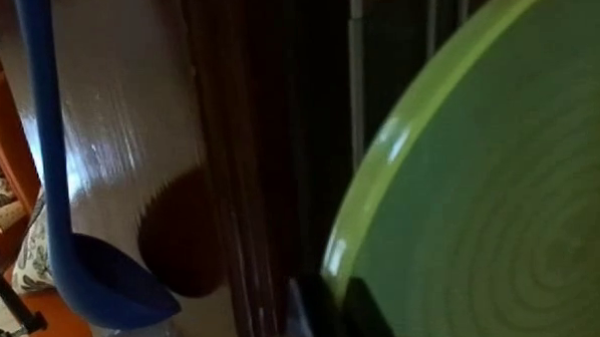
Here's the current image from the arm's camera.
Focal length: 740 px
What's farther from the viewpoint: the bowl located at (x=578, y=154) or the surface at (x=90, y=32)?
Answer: the surface at (x=90, y=32)
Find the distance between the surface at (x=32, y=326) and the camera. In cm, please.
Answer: 121.2cm
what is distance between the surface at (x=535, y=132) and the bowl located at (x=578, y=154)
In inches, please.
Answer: 0.8in
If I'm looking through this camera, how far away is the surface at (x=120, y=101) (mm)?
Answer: 369mm
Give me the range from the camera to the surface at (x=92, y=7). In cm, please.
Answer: 35.0cm
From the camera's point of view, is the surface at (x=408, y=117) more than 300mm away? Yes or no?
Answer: no
